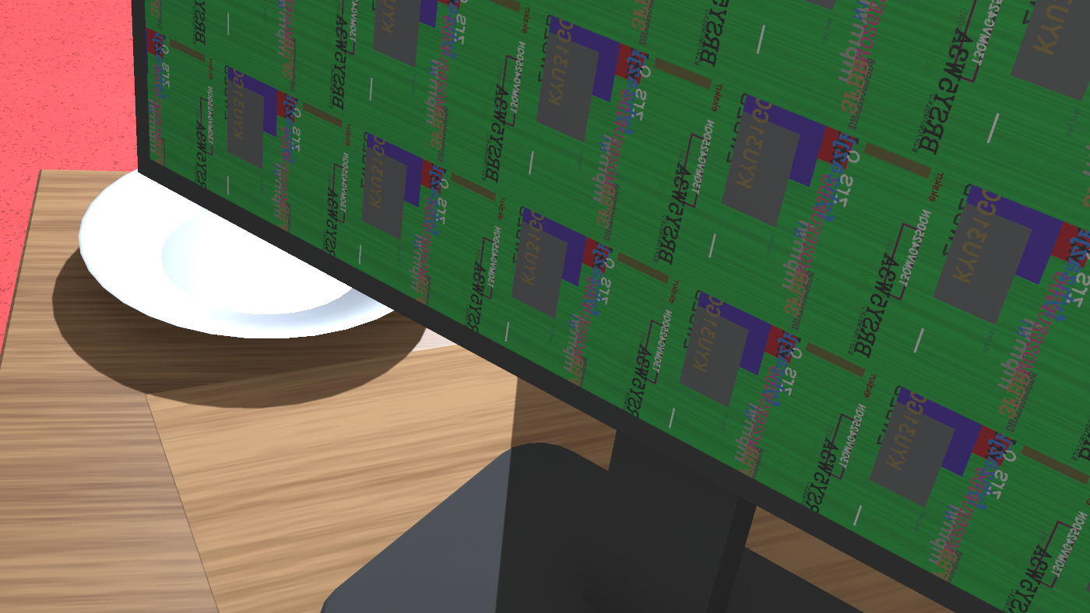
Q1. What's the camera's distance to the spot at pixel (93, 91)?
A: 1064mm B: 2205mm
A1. B

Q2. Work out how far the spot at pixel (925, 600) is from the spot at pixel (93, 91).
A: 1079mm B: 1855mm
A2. B

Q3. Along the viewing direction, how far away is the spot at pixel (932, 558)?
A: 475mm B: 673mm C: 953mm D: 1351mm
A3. A

